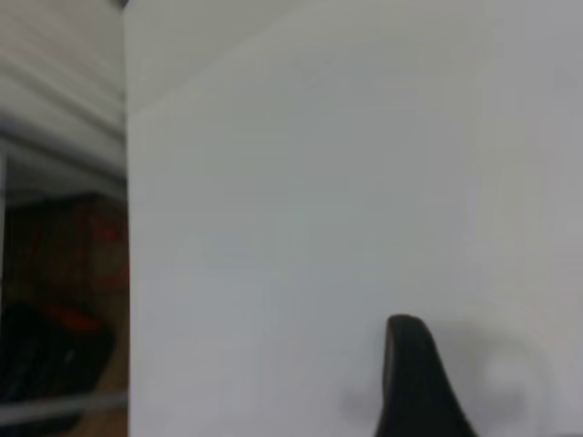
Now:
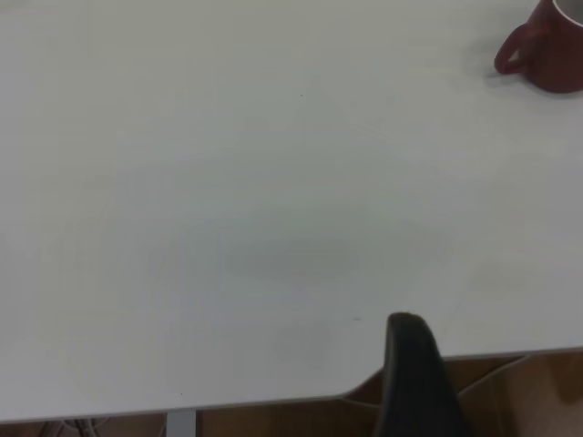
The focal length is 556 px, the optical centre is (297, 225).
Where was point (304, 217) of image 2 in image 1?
[460, 299]
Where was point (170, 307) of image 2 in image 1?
[349, 389]
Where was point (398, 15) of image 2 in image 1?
[549, 47]
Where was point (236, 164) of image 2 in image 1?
[389, 246]
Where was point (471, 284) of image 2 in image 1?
out of view
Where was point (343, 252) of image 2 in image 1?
[502, 336]
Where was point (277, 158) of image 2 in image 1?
[428, 237]
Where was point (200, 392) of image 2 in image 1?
out of view
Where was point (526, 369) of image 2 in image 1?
out of view
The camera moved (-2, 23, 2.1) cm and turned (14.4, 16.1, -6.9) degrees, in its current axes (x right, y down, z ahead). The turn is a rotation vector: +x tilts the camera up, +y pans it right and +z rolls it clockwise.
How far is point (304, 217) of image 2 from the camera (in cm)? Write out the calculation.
Same point in image 1: (460, 299)
Lens distortion: small
Without the rotation = (460, 299) rotated by (-14.4, -16.1, 6.9) degrees = (286, 454)
Parallax in y = 454 - 217 = 237 px
Pixels from centre = 454 - 225 = 229 px
Depth = (focal length · move down - pixels from centre · move ahead) / parallax = (556 · 23 - 229 · 2.1) / 237 = (12788 - 480.9) / 237 = 12307.1 / 237 = 51.9 cm
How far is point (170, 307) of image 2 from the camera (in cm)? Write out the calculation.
Same point in image 1: (349, 389)
Lens distortion: small
Without the rotation = (349, 389) rotated by (-14.4, -16.1, 6.9) degrees = (155, 559)
Parallax in y = 559 - 307 = 252 px
Pixels from centre = 559 - 225 = 334 px
Depth = (focal length · move down - pixels from centre · move ahead) / parallax = (556 · 23 - 334 · 2.1) / 252 = (12788 - 701.4) / 252 = 12086.6 / 252 = 48.0 cm
